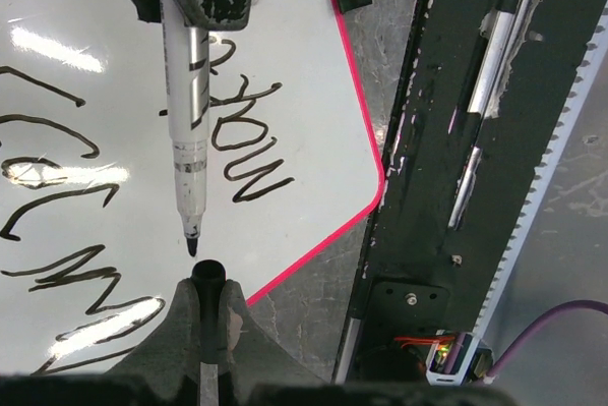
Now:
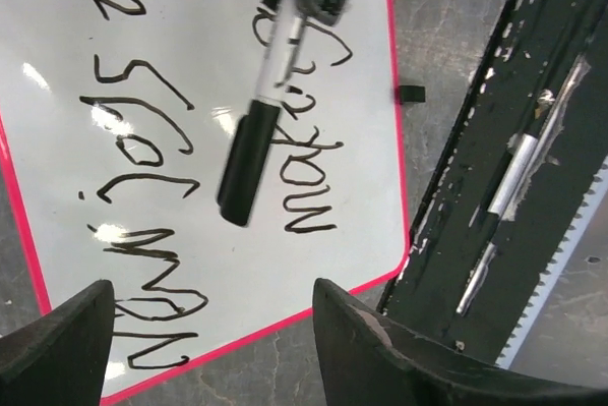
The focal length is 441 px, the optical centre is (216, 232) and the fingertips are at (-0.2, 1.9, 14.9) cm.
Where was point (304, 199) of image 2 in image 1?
[248, 162]
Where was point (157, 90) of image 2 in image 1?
[31, 96]
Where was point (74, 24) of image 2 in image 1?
out of view
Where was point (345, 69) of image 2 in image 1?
out of view
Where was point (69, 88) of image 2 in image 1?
out of view
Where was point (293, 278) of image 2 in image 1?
[254, 249]
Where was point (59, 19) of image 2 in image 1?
out of view
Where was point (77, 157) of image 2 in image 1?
out of view
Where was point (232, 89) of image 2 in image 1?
[126, 62]
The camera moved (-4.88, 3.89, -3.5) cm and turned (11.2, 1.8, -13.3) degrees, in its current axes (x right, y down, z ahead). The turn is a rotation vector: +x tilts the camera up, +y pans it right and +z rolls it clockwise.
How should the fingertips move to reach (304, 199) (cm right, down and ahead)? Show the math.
Match in image 1: (248, 162)
Lens distortion: small
Corrected for the turn = (248, 162) rotated by (-11.2, -1.8, 13.3) degrees = (239, 256)
Parallax in x = 239 - 304 = -65 px
Pixels from centre = 239 - 216 = 23 px
Depth = (focal length * move right - pixels from centre * move ahead) / parallax = (441 * (-4.88) - 23 * (-3.5)) / (-65) = (-2152.08 - (-80.5)) / (-65) = -2071.58 / (-65) = 31.9 cm
Right of the camera = (x - centre x) * depth / focal length = (304 - 216) * 31.9 / 441 = 6.4 cm
Down from the camera = (y - centre y) * depth / focal length = (199 - 232) * 31.9 / 441 = -2.4 cm
From the fingertips = (right, down, depth) - fingertips = (6.4, -2.4, 31.9) - (-0.2, 1.9, 14.9) = (6.6, -4.3, 17.0) cm
Between the fingers? no
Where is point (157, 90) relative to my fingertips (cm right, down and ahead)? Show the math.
Match in image 1: (31, 96)
Lens distortion: small
Corrected for the turn = (31, 96) rotated by (-11.2, -1.8, 13.3) degrees = (49, 146)
Parallax in x = 49 - 157 = -108 px
Pixels from centre = 49 - 216 = -167 px
Depth = (focal length * move right - pixels from centre * move ahead) / parallax = (441 * (-4.88) - (-167) * (-3.5)) / (-108) = (-2152.08 - 584.5) / (-108) = -2736.58 / (-108) = 25.3 cm
Right of the camera = (x - centre x) * depth / focal length = (157 - 216) * 25.3 / 441 = -3.4 cm
Down from the camera = (y - centre y) * depth / focal length = (90 - 232) * 25.3 / 441 = -8.1 cm
From the fingertips = (right, down, depth) - fingertips = (-3.4, -8.1, 25.3) - (-0.2, 1.9, 14.9) = (-3.2, -10.0, 10.4) cm
Between the fingers? no
